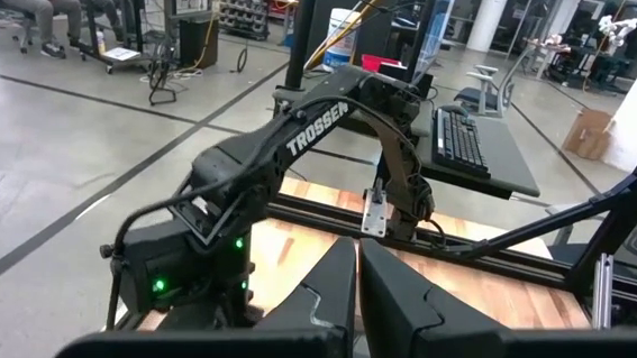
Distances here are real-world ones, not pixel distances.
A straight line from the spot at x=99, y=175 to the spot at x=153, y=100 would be 1.30 m long.
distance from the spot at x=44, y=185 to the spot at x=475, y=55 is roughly 5.19 m
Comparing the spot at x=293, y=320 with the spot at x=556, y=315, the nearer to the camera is the spot at x=293, y=320.
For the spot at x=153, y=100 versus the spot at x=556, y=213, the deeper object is the spot at x=153, y=100.
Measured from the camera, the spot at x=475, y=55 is 5.14 m away.
